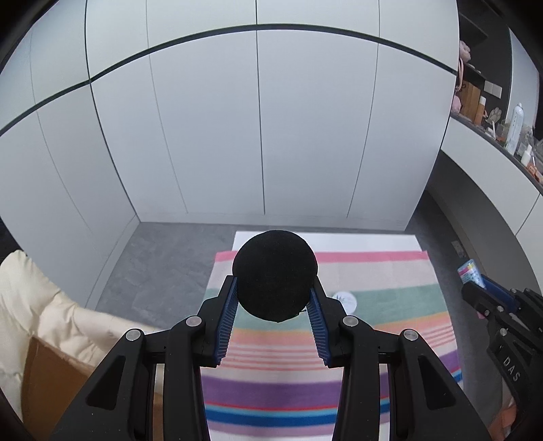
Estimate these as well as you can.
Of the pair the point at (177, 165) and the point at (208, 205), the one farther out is the point at (208, 205).
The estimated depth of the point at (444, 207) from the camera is 129.5 centimeters.
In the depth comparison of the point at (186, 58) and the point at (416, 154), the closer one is the point at (186, 58).
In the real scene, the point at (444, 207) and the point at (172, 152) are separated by 199.6 centimeters, point to point.
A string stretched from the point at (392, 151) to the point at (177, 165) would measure 107.0 centimeters.
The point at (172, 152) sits 91.4 centimeters from the camera.
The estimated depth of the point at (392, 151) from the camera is 81.9 centimeters.
